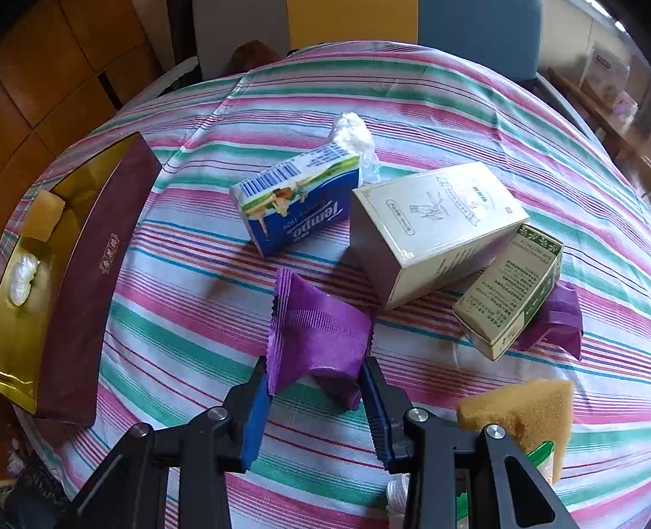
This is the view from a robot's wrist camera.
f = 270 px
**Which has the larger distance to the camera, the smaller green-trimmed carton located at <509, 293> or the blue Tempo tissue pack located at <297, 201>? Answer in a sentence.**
Of the pair the smaller green-trimmed carton located at <509, 293> and the blue Tempo tissue pack located at <297, 201>, the one farther out is the blue Tempo tissue pack.

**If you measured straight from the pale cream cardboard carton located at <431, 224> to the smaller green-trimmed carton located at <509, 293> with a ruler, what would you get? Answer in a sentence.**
distance from the pale cream cardboard carton located at <431, 224> to the smaller green-trimmed carton located at <509, 293> is roughly 5.3 cm

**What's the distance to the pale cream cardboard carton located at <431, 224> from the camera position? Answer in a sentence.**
The distance between the lens and the pale cream cardboard carton located at <431, 224> is 12.1 cm.

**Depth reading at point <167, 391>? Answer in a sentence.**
The camera depth at point <167, 391> is 12.9 cm.

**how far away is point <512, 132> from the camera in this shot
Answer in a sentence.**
Point <512, 132> lies at roughly 23.3 cm from the camera.

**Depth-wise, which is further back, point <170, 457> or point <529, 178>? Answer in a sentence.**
Of the two, point <170, 457> and point <529, 178>, the farther is point <529, 178>.

